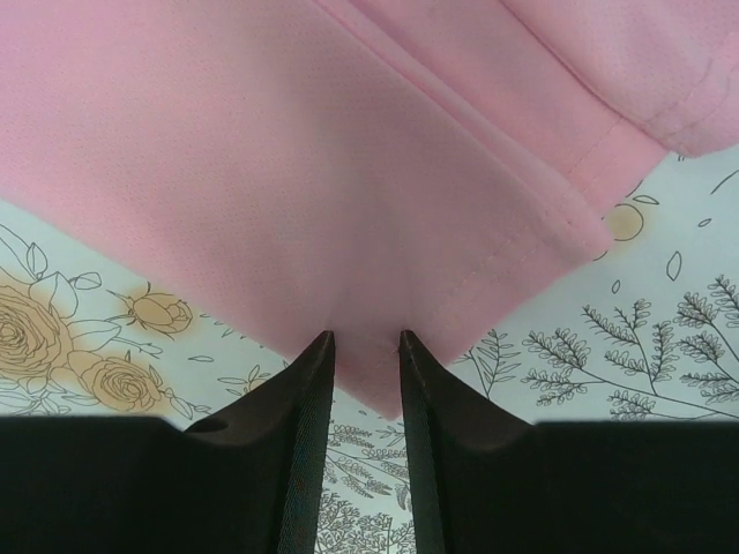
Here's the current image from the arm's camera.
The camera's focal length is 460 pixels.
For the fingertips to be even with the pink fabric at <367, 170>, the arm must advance 2.2 centimeters.
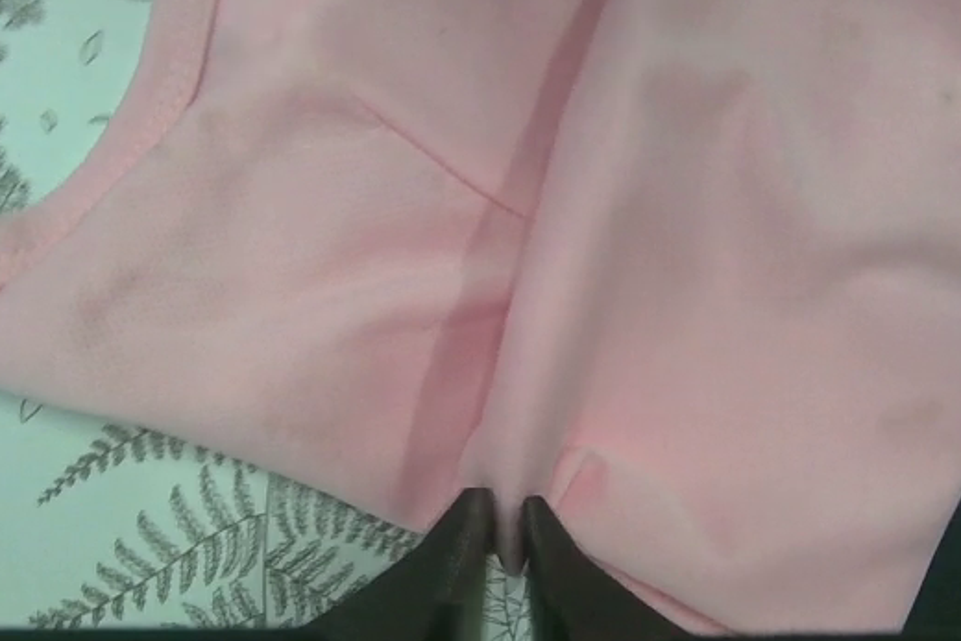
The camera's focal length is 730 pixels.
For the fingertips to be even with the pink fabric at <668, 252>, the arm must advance 6.2 centimeters.
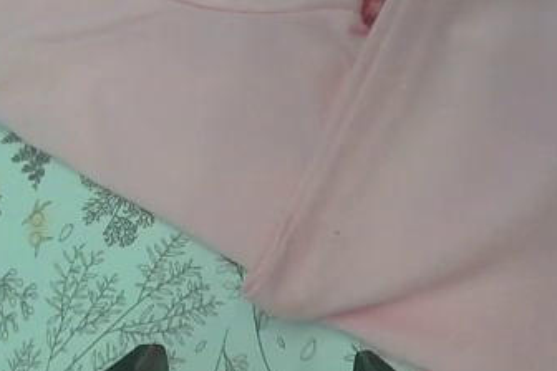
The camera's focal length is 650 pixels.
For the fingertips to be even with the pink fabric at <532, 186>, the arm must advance 8.6 centimeters.
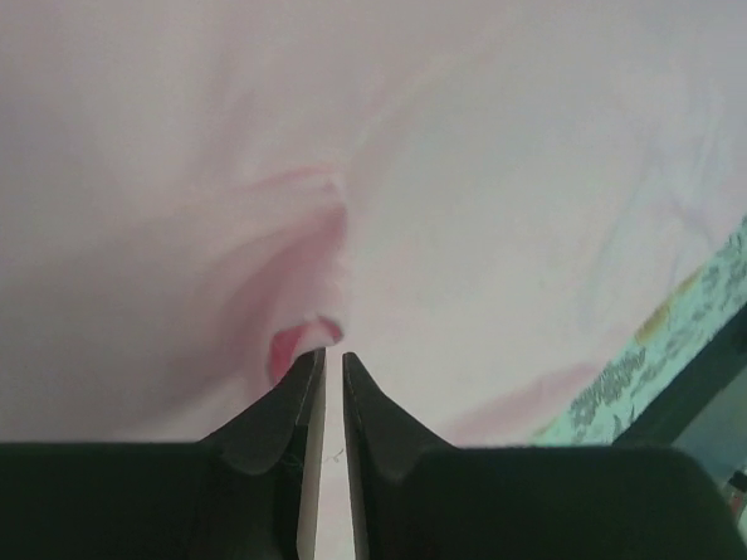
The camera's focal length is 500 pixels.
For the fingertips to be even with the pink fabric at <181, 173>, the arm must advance 2.2 centimeters.
